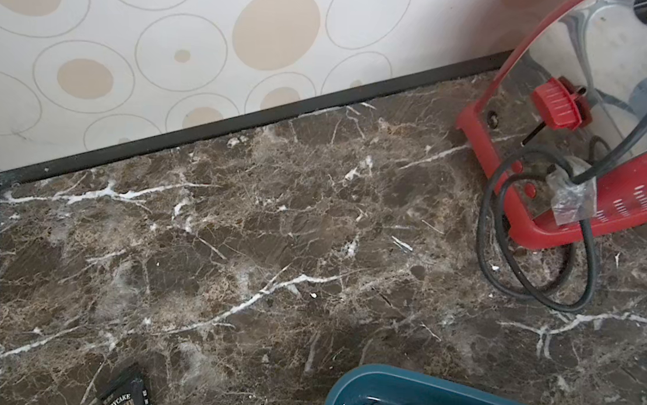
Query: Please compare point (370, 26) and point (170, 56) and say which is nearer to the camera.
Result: point (170, 56)
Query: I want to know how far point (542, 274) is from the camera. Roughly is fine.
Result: 47 centimetres
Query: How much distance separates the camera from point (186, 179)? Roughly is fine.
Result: 48 centimetres
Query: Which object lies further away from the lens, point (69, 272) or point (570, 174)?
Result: point (69, 272)
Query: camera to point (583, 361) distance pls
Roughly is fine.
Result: 44 centimetres
